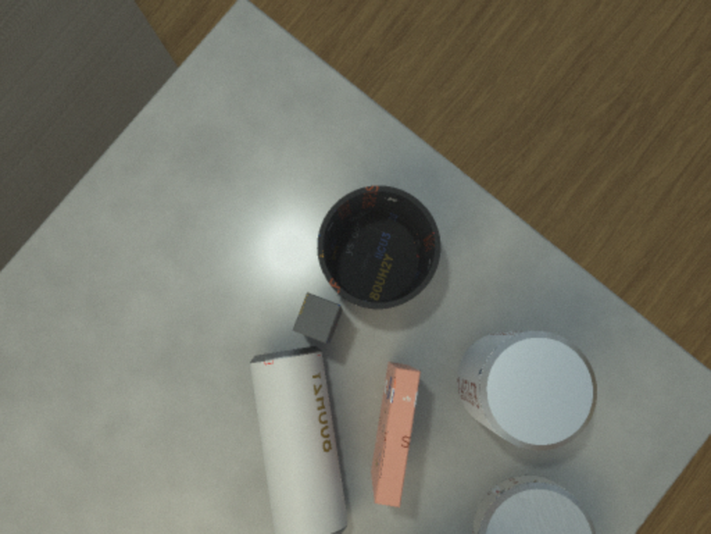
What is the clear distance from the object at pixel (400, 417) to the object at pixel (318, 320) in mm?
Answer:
47 mm
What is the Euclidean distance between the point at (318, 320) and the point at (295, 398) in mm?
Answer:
66 mm
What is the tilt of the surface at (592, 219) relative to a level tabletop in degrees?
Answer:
0°
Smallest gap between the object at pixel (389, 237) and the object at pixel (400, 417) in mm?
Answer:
38 mm
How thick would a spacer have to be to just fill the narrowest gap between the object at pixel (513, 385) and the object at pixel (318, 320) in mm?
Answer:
98 mm
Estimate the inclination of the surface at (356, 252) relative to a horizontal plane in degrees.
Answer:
0°
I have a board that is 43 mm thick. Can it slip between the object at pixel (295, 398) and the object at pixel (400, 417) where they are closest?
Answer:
no
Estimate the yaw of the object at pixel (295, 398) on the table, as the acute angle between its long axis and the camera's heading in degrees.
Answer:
10°
